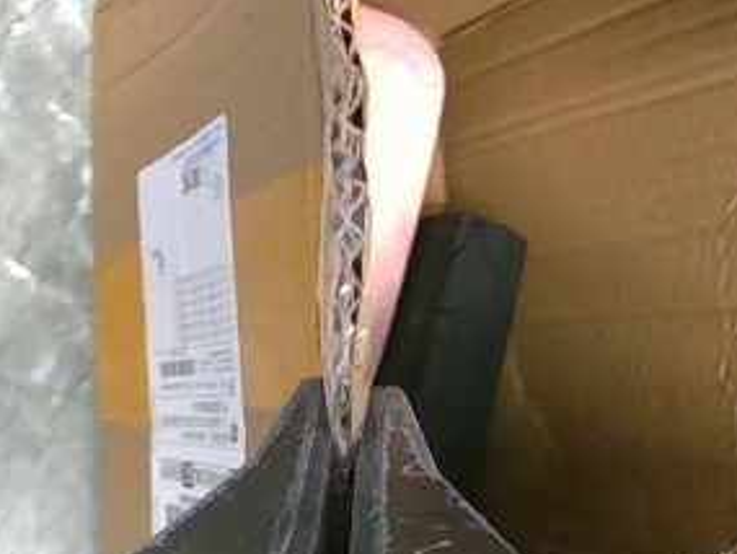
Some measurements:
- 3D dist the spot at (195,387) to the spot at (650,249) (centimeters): 17.0
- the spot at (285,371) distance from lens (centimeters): 18.4
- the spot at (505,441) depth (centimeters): 37.5
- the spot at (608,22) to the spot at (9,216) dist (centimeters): 21.5
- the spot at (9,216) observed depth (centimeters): 35.3
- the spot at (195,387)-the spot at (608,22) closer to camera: spot at (195,387)
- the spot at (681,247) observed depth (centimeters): 32.1
